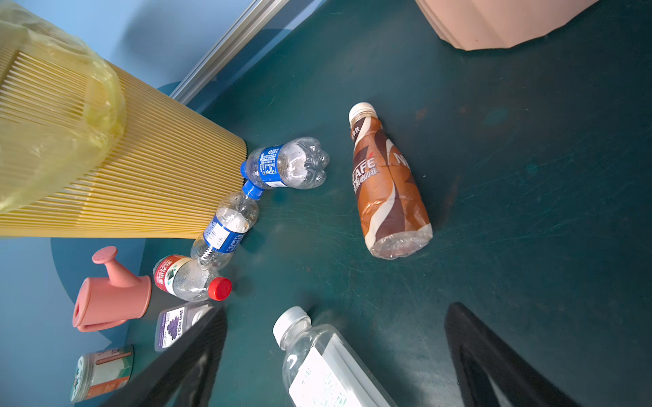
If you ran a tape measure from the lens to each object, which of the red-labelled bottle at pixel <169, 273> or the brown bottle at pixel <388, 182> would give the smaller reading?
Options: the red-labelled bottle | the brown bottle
the brown bottle
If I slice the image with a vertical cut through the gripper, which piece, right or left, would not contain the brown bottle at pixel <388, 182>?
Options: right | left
left
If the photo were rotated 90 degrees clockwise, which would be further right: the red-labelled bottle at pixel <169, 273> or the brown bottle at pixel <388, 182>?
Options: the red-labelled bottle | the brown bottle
the brown bottle
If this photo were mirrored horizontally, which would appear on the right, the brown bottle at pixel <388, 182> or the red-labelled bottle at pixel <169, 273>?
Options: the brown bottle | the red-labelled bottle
the red-labelled bottle
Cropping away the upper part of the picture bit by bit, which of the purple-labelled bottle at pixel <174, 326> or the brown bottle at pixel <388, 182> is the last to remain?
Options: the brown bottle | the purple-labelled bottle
the purple-labelled bottle
